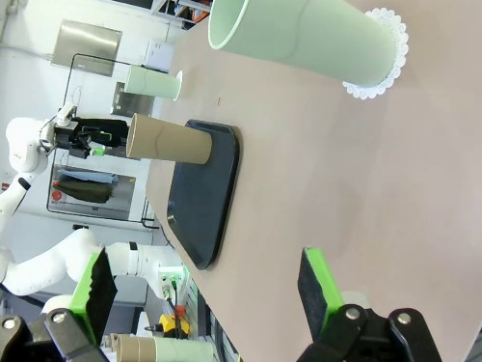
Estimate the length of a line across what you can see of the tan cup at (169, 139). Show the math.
Physical span ≈ 6.8 cm
Edge pixels: (166, 159), (173, 124)
Span in pixels = sqrt((173 - 166)^2 + (159 - 124)^2) = 36 px
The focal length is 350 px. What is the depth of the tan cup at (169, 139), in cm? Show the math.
Distance = focal length * physical span / span in pixels = 350 * 6.8 / 36 = 66.1 cm
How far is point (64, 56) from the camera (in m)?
4.101
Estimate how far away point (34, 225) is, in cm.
425.3
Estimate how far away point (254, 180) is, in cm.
51.1
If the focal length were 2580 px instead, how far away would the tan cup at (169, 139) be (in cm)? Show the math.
Distance = focal length * physical span / span in pixels = 2580 * 6.8 / 36 = 487.3 cm
